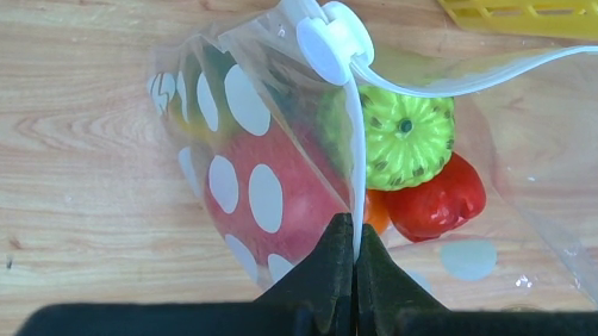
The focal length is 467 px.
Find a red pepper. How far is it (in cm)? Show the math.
Location: (437, 202)
Endpoints: (391, 222), (480, 178)
Span in pixels = sqrt((480 - 391)^2 + (222 - 178)^2) = 99 px
True span: about 6.1 cm
Depth = focal length * true span / span in pixels = 467 * 6.1 / 99 = 28.8 cm
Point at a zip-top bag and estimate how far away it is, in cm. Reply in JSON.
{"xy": [541, 158], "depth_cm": 43.2}
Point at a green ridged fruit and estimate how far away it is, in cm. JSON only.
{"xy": [407, 136], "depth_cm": 23.7}
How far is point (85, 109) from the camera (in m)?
0.310
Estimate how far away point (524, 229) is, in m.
0.435
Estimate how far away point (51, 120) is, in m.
0.306
